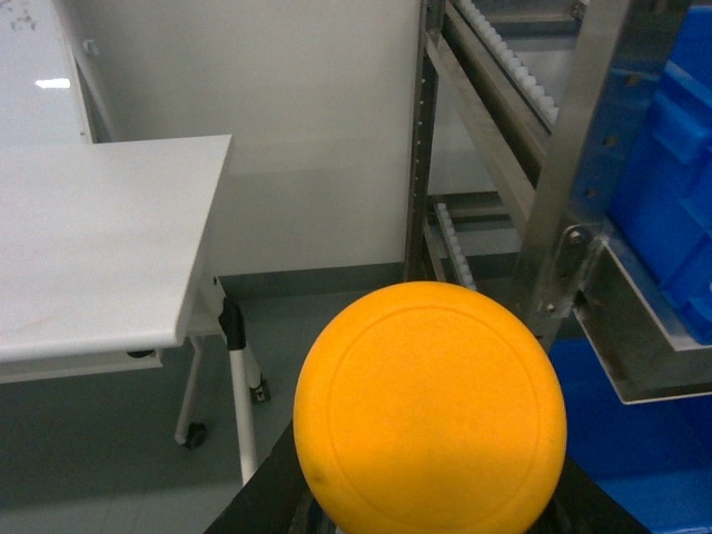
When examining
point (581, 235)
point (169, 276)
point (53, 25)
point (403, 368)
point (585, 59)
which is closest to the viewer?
point (403, 368)

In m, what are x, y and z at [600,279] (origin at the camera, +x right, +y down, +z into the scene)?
(0.239, 0.002, 0.448)

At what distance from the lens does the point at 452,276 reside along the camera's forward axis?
3.999 feet

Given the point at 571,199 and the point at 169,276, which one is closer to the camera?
the point at 571,199

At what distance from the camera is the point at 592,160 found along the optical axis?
38.2 centimetres

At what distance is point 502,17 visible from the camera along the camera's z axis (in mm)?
1002

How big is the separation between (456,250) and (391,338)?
119.4cm

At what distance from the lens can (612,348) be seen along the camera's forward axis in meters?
0.43

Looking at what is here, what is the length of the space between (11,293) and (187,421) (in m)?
0.71

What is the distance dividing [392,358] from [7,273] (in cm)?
63.4

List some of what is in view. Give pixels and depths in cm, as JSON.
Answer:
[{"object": "yellow button", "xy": [431, 405], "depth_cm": 6.8}, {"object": "metal roller rack", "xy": [567, 167], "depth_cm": 39.8}]

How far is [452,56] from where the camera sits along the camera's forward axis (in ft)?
2.68

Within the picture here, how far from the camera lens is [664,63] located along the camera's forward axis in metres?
0.33

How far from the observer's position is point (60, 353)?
0.45m

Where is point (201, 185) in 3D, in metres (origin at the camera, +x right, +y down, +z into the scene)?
(-0.249, -0.142, 0.682)

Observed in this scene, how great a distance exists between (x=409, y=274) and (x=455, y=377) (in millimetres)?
1247

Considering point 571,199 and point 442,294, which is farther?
point 571,199

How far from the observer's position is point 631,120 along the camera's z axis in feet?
1.18
